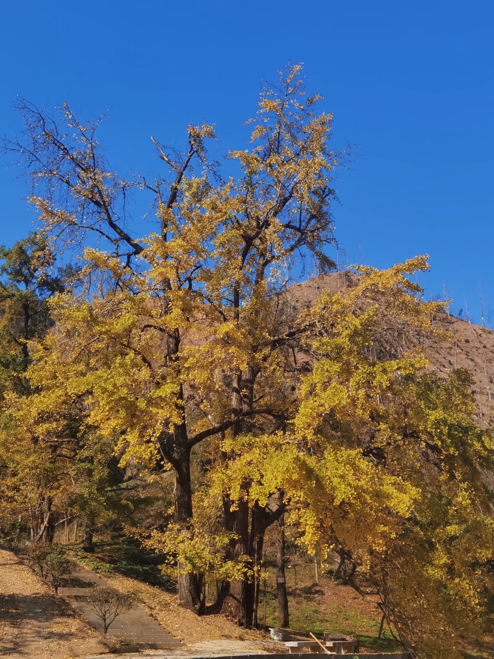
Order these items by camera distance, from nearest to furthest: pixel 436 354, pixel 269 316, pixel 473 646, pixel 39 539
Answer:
pixel 269 316
pixel 39 539
pixel 473 646
pixel 436 354

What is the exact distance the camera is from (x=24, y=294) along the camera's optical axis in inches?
968

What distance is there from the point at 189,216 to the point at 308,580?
23.9m

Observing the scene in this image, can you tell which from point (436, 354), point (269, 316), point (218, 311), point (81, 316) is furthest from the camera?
point (436, 354)

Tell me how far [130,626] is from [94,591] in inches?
39.9

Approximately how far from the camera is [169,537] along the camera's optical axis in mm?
10727

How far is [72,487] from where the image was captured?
15.1 metres

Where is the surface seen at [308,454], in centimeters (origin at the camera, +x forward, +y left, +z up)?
(1022, -125, -252)

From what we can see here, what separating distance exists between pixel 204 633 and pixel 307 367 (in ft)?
22.9

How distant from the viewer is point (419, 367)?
9977mm

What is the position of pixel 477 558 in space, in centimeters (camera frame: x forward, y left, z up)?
(1016, -461, -457)

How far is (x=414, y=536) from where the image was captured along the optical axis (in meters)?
10.6

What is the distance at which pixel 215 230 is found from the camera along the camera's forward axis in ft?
40.1

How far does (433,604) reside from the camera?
9.84m

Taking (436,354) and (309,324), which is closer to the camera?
(309,324)

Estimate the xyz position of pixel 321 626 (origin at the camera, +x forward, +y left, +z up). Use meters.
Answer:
(21.34, -3.12, -12.49)

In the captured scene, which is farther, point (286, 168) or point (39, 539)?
point (39, 539)

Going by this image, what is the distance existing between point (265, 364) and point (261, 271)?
3.03m

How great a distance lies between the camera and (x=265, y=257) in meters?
13.9

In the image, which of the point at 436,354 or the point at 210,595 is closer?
the point at 210,595

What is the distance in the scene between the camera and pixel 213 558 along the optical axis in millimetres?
10000

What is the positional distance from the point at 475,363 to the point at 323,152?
55.2 metres

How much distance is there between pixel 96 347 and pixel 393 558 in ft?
25.1
